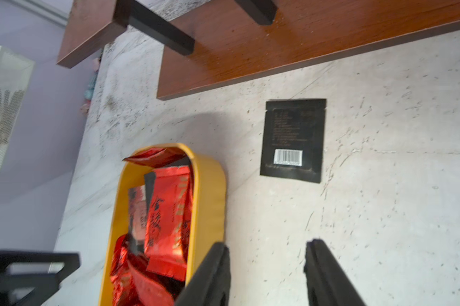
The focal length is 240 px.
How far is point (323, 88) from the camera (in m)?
0.276
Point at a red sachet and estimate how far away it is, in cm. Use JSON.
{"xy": [167, 223], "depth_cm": 25.5}
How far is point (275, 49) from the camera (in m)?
0.309
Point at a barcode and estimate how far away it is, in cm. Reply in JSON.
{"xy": [287, 157], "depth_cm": 27.6}
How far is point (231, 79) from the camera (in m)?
0.341
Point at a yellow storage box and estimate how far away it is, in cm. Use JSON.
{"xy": [207, 229], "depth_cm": 26.6}
